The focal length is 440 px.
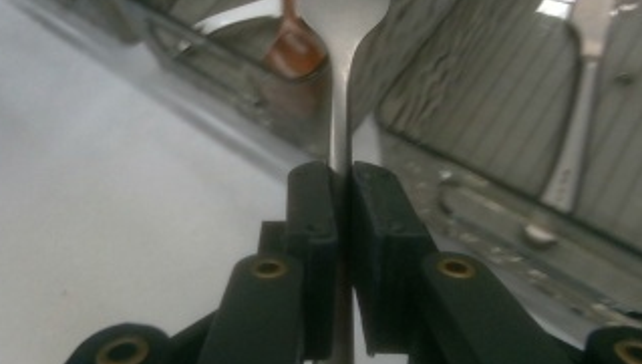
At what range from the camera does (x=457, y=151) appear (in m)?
0.239

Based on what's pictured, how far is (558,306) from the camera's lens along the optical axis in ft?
0.658

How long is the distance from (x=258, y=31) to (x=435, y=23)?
0.379 ft

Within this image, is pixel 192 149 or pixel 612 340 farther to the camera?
pixel 192 149

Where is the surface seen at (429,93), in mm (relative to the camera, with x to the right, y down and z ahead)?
(63, -52, 255)

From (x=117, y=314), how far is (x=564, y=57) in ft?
0.941

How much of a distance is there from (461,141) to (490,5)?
100 millimetres

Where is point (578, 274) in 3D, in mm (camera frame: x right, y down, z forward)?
(96, 35, 169)

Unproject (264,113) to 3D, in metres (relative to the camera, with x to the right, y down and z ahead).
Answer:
(-0.031, -0.038, 0.238)

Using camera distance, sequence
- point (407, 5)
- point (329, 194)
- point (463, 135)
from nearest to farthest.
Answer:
point (329, 194) < point (407, 5) < point (463, 135)

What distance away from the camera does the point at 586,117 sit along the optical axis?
9.36 inches

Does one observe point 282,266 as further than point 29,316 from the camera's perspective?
No

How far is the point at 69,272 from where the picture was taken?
0.796 feet

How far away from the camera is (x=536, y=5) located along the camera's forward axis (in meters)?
0.271

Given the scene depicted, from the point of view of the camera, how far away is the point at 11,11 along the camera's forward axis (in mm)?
348

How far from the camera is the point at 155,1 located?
0.298 meters

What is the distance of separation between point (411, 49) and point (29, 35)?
0.980 ft

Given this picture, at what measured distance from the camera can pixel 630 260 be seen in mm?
140

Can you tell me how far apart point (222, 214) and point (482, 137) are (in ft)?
0.488

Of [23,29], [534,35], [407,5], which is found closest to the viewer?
[407,5]

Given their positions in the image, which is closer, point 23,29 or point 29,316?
point 29,316

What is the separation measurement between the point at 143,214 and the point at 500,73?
22.2cm

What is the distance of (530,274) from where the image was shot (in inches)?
7.62
